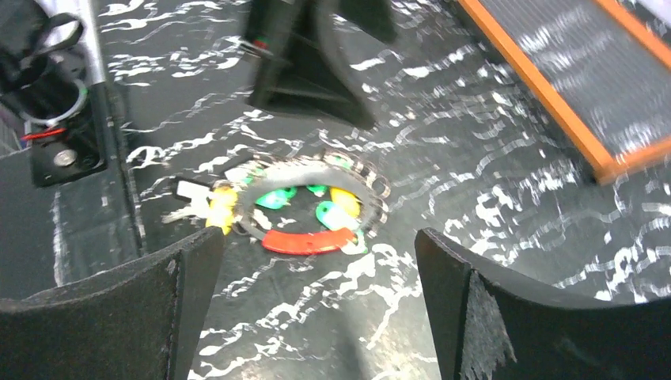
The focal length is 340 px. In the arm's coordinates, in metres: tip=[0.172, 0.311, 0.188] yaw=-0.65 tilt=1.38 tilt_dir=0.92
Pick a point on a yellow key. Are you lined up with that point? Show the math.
Yellow key: at (343, 198)
Spot straight below the gripper: (323, 307)
Error right in the image ≈ 0.020 m
Error up in the image ≈ 0.104 m
Image right, in the arm's axes = (cos(yaw), sin(yaw)) = (cos(-0.65), sin(-0.65)) = (0.796, -0.605)
Image up, in the arm's axes = (-sin(yaw), cos(yaw)) = (0.605, 0.796)
Move = error right × image right + error up × image up = 0.020 × (0.796, -0.605) + 0.104 × (0.605, 0.796) = (0.079, 0.071) m
Goal = tip + move = (0.172, 0.311) + (0.079, 0.071) = (0.251, 0.382) m
Distance to move = √(0.079² + 0.071²) = 0.106 m
Lined up (within 0.02 m)? 0.106 ≥ 0.02, so no
